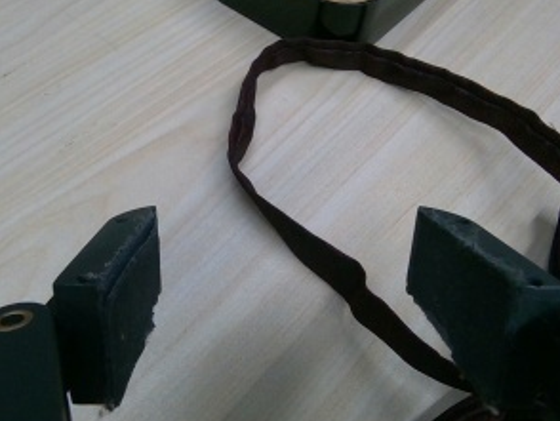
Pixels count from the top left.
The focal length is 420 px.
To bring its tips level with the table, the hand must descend 3.6 cm.
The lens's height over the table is 14.0 cm.
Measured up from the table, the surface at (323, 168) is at 0.0 cm.
